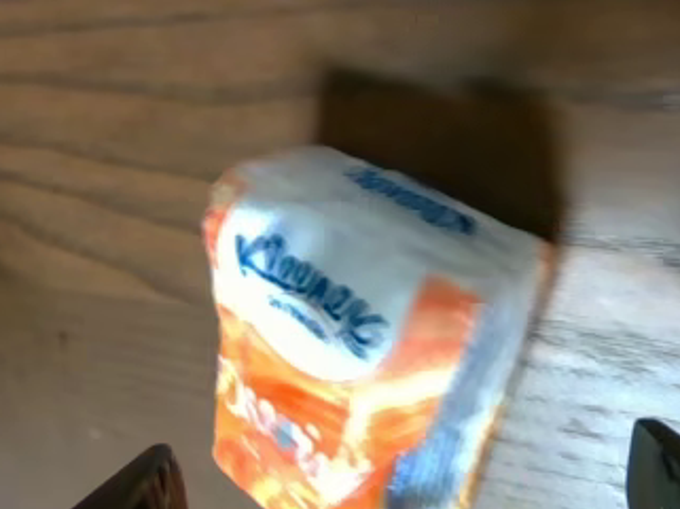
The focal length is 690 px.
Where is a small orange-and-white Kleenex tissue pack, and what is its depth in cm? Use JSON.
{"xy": [380, 285], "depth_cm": 10.1}
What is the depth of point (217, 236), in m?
0.116
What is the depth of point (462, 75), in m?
0.116
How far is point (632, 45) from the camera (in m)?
0.101
